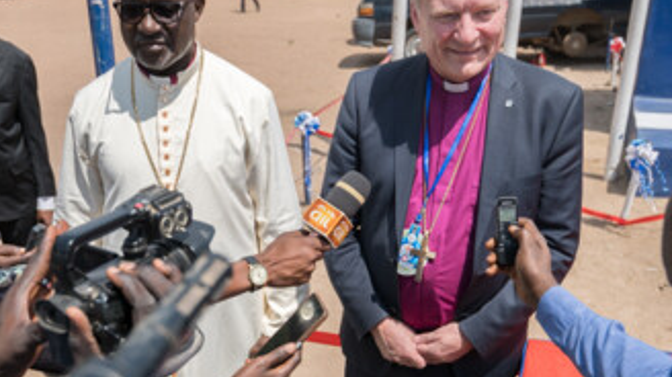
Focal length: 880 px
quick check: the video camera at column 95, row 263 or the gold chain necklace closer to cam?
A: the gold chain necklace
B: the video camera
B
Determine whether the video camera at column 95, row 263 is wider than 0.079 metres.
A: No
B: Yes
B
